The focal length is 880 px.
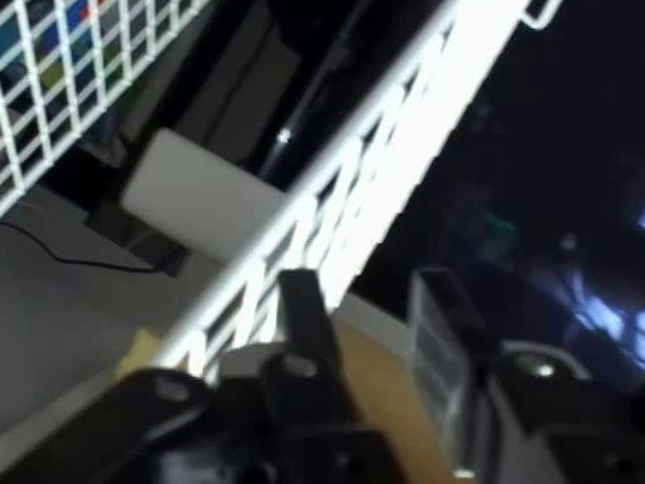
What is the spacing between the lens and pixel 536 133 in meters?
1.208

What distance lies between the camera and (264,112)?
3.771ft

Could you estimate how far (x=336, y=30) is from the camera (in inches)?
43.17

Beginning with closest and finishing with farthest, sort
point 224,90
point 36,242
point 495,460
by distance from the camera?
point 495,460
point 36,242
point 224,90

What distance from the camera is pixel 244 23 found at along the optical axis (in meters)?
1.136

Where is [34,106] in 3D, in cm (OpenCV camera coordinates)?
(-16.8, -7.9, 49.5)

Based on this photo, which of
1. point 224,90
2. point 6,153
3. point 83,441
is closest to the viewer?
point 83,441

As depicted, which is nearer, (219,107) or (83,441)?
(83,441)

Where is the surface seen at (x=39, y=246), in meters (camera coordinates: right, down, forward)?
(-0.345, 0.006, 1.038)

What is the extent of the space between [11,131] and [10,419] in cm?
81.9

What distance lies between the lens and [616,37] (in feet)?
3.870

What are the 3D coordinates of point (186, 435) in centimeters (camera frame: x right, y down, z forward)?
(-1.8, 2.5, 11.2)

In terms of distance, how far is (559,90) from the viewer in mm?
1198

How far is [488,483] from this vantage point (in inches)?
5.36

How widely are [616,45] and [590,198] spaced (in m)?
0.198

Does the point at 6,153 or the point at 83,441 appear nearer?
the point at 83,441

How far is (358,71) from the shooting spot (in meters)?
1.094

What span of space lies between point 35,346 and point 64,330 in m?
0.066

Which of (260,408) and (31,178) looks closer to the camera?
(260,408)

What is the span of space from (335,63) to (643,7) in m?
0.399

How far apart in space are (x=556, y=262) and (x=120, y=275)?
0.589 metres

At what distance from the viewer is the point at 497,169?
4.009 ft
